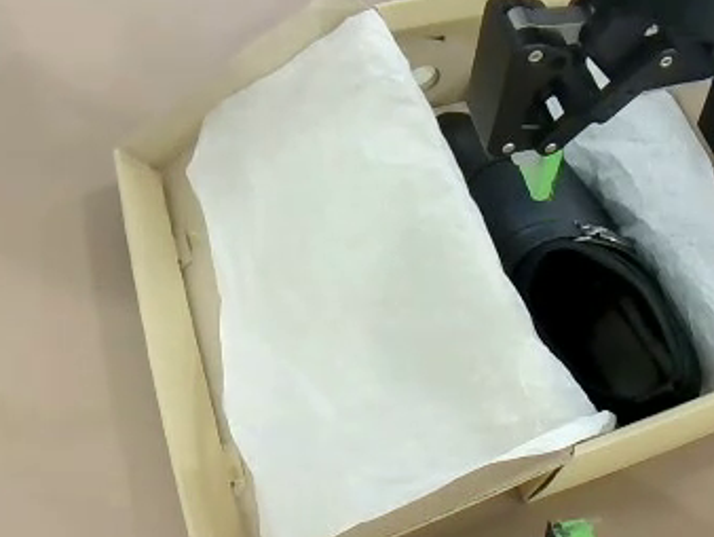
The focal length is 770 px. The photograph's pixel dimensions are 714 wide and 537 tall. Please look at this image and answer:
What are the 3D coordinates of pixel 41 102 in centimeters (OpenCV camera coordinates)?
(-29.1, -15.6, 66.4)

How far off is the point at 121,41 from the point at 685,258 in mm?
531

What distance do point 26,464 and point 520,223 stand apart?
1.218ft

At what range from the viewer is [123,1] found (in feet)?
2.339

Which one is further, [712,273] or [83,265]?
[83,265]

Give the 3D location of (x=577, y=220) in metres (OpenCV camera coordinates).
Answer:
(0.129, -0.029, 0.440)

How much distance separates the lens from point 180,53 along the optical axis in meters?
0.660

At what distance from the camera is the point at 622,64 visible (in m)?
0.222

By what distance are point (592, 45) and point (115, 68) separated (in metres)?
0.545

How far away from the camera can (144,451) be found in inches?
19.37

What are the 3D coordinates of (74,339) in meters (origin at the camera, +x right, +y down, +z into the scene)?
(-0.207, 0.051, 0.540)

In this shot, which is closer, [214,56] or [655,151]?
[655,151]

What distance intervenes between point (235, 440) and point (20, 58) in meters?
0.470

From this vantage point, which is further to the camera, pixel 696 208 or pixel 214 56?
pixel 214 56

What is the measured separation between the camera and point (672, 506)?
1.432 feet

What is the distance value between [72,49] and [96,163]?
156 millimetres

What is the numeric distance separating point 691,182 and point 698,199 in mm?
12

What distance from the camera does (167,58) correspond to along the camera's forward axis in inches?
26.01

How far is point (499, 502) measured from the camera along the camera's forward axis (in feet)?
1.462

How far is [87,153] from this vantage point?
0.623 metres

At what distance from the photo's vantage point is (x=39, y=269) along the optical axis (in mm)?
575
